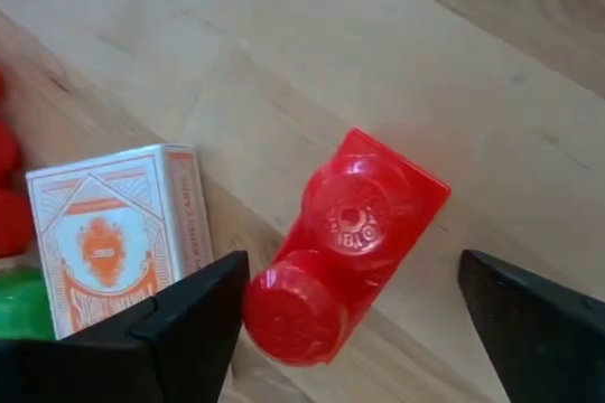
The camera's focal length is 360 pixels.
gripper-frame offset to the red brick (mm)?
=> left by 6 mm, then up by 14 mm, then back by 17 mm
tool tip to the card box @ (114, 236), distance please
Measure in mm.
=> 88 mm
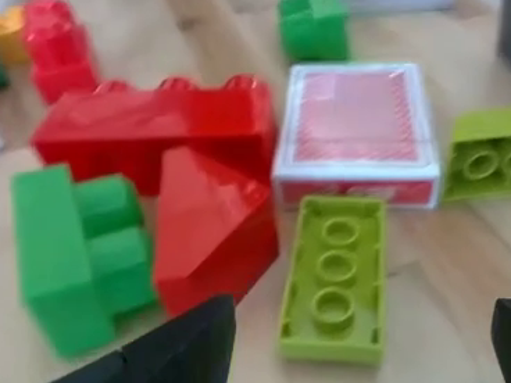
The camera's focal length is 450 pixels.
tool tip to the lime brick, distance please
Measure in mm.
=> 40 mm
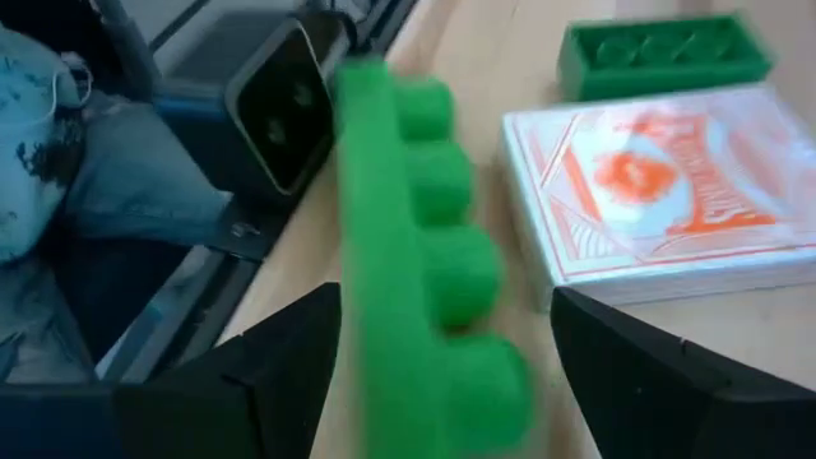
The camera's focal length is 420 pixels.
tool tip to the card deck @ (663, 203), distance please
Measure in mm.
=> 70 mm
